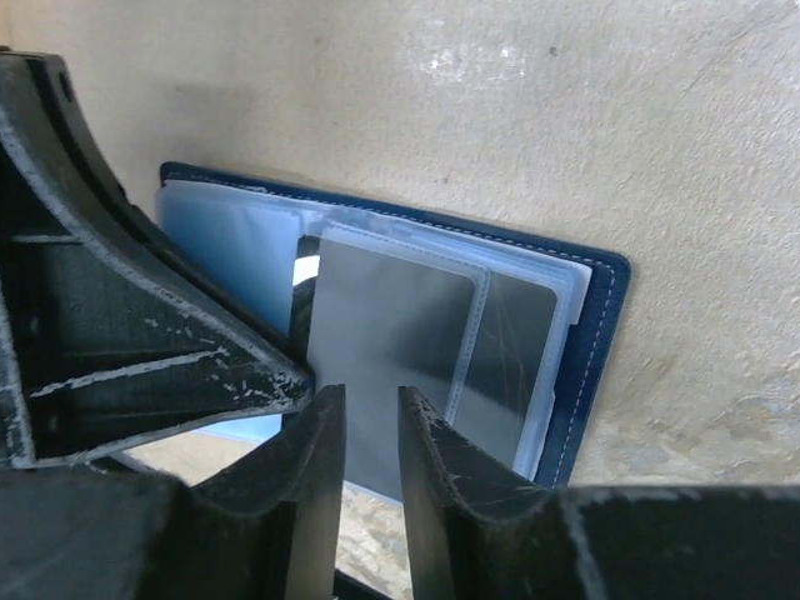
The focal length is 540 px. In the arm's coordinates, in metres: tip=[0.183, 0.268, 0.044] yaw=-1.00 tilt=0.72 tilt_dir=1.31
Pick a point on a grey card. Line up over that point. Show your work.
Grey card: at (394, 303)
Where the gripper would land: (411, 371)
Offset right in the picture ~ -0.005 m
Offset up in the picture ~ 0.022 m
Picture right, in the arm's axes = (cos(yaw), sin(yaw)) = (cos(-1.00), sin(-1.00)) = (0.540, -0.841)
Picture up, in the arm's axes = (-sin(yaw), cos(yaw)) = (0.841, 0.540)
Move = offset right * picture right + offset up * picture up = -0.005 * (0.540, -0.841) + 0.022 * (0.841, 0.540) = (0.016, 0.016) m
Goal = tip + move = (0.183, 0.268) + (0.016, 0.016) = (0.199, 0.284) m
Distance to move = sqrt(0.016**2 + 0.016**2) = 0.023 m
Lined up to begin with (within 0.02 m)? 0.023 >= 0.02, so no
